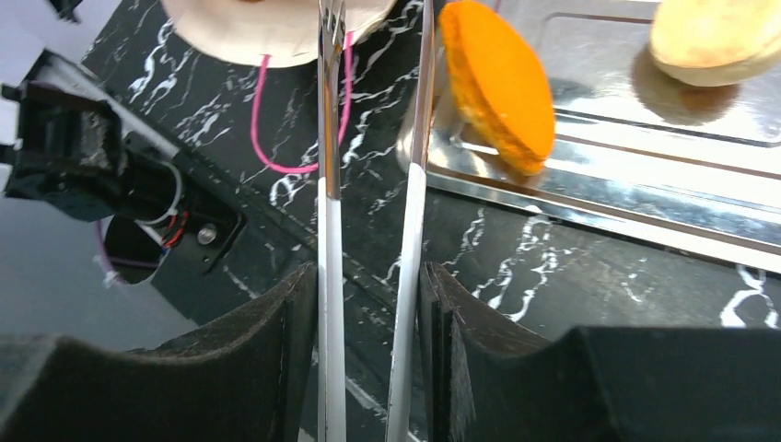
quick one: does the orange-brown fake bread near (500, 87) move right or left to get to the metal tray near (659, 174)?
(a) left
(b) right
b
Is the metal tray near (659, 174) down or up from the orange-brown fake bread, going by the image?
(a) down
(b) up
a
